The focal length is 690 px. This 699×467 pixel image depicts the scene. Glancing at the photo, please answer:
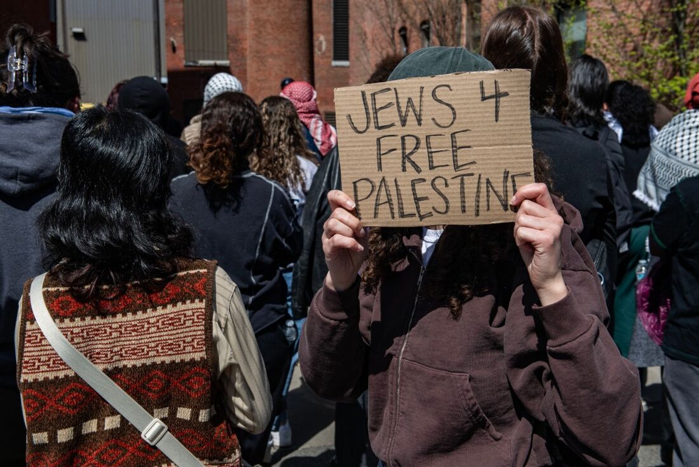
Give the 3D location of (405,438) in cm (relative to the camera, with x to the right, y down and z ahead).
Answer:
(14, 53, 177)

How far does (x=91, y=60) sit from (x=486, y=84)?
5.21m

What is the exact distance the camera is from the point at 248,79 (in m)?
25.0

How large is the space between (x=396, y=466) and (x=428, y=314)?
405mm

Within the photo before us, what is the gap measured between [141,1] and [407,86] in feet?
16.9

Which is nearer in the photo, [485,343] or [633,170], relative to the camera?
[485,343]

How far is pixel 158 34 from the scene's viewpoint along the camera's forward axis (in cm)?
617

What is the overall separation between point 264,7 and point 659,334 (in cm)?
2244

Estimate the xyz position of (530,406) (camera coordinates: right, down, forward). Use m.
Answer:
(0.44, 0.42, 1.67)

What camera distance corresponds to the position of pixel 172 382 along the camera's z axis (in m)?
1.83

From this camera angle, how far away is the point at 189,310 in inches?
73.0

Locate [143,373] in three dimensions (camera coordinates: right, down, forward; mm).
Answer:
(-540, 368, 1812)

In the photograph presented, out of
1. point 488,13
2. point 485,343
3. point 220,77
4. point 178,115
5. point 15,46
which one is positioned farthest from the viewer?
point 178,115

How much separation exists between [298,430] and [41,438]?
11.3 feet

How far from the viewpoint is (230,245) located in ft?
11.2

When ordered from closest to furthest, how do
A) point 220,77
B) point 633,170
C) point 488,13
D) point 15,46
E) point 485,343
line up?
point 485,343 < point 15,46 < point 633,170 < point 220,77 < point 488,13

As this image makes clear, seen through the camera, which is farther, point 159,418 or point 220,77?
point 220,77

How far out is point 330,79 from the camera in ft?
88.0

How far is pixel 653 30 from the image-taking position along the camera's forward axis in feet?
30.3

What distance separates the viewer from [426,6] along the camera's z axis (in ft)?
41.0

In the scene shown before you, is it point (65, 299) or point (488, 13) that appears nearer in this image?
point (65, 299)

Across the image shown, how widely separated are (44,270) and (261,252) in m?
1.18

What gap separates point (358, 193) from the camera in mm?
1718
